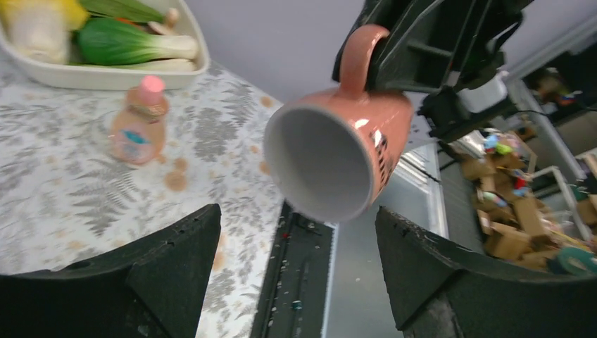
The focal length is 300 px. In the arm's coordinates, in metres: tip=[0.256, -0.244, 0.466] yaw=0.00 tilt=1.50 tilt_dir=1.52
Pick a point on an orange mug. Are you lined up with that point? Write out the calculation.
Orange mug: at (336, 135)
Going straight down, the gripper lands at: (144, 326)
Offset right in the picture: about 0.005 m
Offset up in the picture: about 0.028 m
Picture right, in the arm's axes = (cos(yaw), sin(yaw)) = (cos(0.00), sin(0.00)) = (1.000, 0.000)
Picture up, in the arm's axes = (-sin(yaw), cos(yaw)) = (0.000, 1.000)
Move = offset right * picture right + offset up * picture up = 0.005 * (1.000, 0.000) + 0.028 * (0.000, 1.000) = (0.005, 0.028) m
New position = tip + move = (0.256, -0.244) + (0.005, 0.028) = (0.261, -0.216) m
Distance to move = sqrt(0.005^2 + 0.028^2) = 0.028 m
Lined up (within 0.02 m)? 0.028 >= 0.02, so no
